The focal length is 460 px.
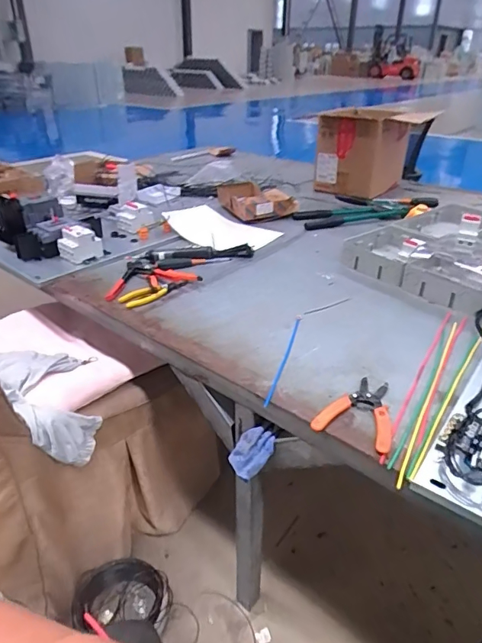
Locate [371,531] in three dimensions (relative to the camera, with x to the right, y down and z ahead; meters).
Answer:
(0.336, 0.543, 1.190)

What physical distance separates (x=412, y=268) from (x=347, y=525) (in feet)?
2.248

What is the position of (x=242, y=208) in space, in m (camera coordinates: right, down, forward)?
(0.003, -0.324, 1.328)

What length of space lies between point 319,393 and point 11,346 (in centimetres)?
75.0

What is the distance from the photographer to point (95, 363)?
98.9cm

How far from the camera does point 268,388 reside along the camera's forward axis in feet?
2.332

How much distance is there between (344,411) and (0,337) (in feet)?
2.711

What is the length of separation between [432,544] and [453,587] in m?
0.108

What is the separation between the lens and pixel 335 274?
109.5cm

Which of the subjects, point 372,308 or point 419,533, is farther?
point 419,533

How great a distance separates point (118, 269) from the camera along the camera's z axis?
1.063 meters

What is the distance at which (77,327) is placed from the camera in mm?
1075

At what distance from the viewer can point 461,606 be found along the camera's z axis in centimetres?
103.8

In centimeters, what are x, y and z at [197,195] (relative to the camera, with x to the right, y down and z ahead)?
(-14.8, -43.4, 158.5)

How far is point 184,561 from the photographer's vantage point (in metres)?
1.120

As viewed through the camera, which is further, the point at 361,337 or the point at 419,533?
the point at 419,533

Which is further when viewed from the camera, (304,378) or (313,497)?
(313,497)

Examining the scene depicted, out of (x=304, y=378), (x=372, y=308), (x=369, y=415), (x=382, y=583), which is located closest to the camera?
(x=369, y=415)

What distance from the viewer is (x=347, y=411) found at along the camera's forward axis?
0.666 m

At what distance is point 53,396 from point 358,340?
59.3 centimetres

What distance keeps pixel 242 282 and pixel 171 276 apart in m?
0.157

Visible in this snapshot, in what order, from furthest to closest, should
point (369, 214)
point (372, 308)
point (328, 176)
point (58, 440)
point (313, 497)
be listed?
point (328, 176) > point (369, 214) > point (313, 497) > point (372, 308) > point (58, 440)

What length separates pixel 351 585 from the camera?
1.076 m
